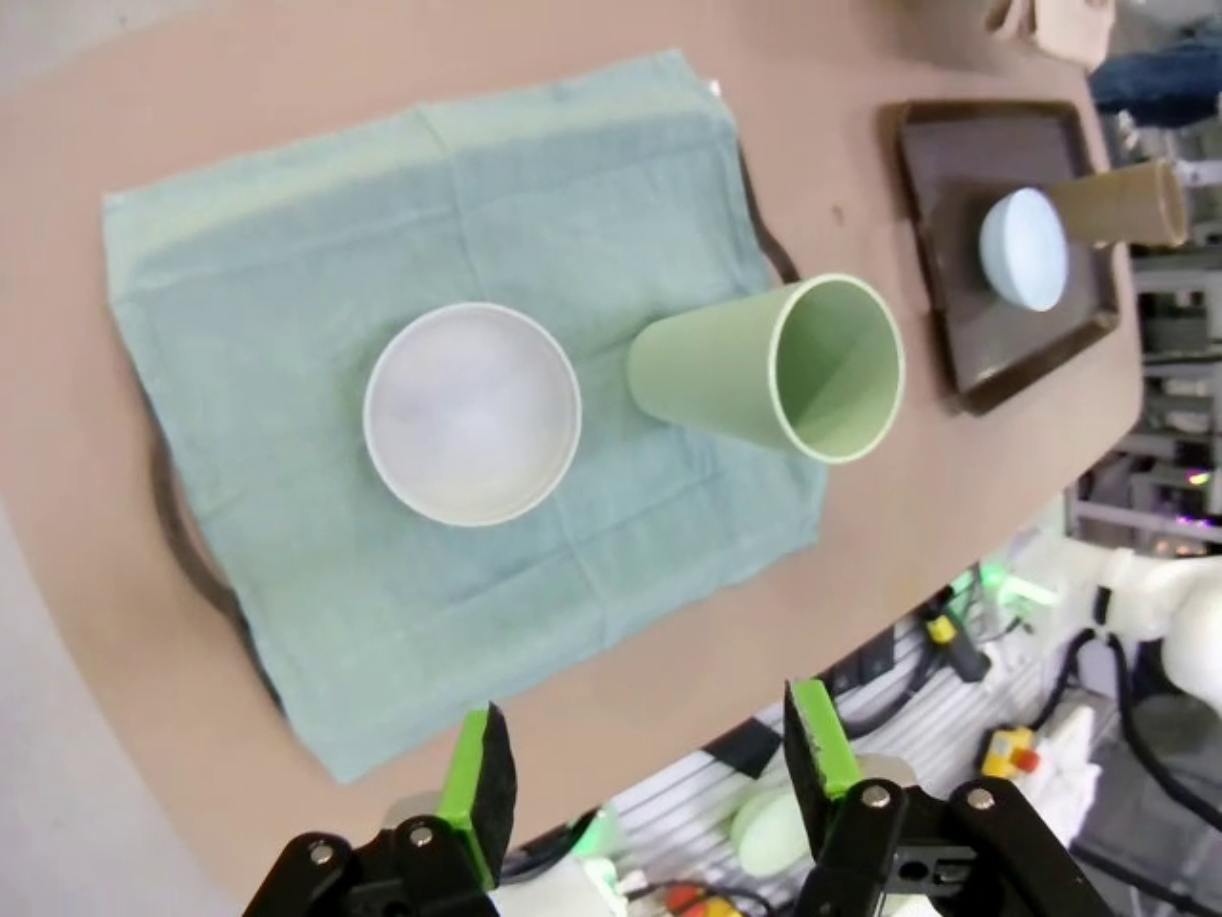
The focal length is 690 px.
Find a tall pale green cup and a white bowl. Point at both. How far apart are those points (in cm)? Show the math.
Tall pale green cup: at (821, 362), depth: about 35.7 cm
White bowl: at (472, 400), depth: about 39.0 cm
Offset across the image: about 19.3 cm
Depth offset = 39.0 - 35.7 = 3.3 cm
Total distance = sqrt(offset across the image^2 + depth offset^2) = sqrt(19.3^2 + 3.3^2) = 19.6 cm
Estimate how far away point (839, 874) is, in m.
0.084
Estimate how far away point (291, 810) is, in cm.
38.5
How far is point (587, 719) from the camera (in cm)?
49.1
